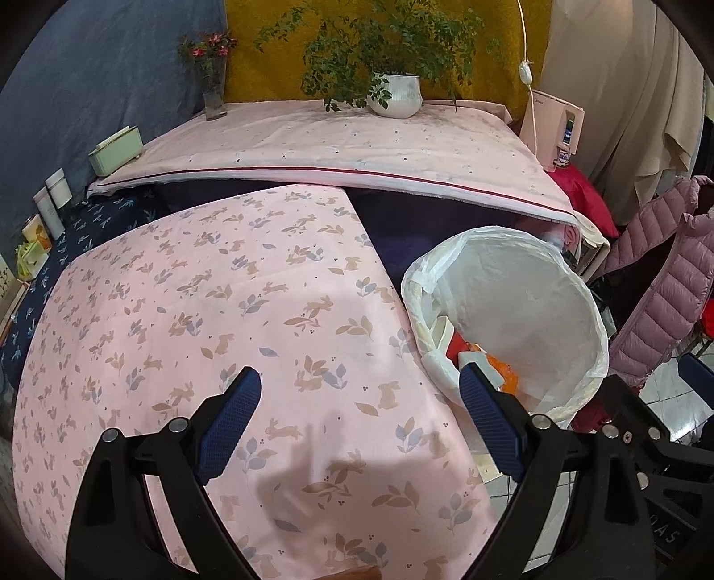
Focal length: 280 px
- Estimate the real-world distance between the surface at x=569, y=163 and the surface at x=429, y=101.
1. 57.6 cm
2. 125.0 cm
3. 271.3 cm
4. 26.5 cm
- 1
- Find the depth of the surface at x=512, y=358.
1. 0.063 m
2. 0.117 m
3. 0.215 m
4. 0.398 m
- 4
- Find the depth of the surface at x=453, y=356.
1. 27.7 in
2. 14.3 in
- 2
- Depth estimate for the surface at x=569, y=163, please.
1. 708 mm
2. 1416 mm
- 1
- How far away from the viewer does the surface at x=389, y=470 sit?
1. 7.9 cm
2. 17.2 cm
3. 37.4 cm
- 2
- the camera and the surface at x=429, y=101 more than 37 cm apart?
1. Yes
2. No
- 1
